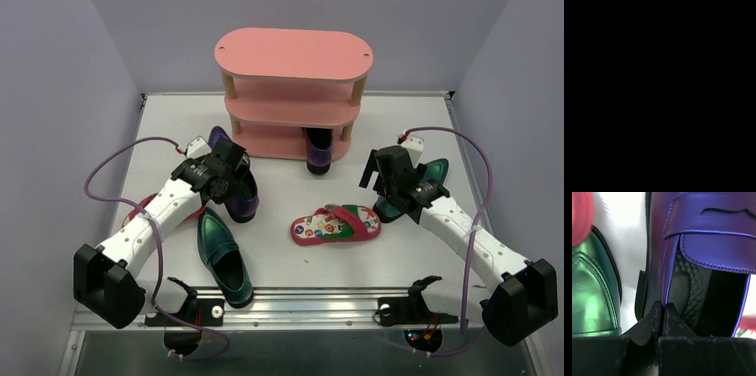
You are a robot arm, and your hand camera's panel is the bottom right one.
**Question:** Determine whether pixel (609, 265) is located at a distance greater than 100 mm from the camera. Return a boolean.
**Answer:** True

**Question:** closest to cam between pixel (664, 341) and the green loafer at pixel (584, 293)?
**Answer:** Pixel (664, 341)

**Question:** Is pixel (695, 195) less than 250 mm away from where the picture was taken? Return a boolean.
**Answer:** True

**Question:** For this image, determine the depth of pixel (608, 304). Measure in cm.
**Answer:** Roughly 23.2 cm

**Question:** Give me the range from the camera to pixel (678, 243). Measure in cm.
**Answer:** Roughly 11.7 cm

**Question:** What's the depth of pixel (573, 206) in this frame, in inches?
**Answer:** Roughly 6.5 in

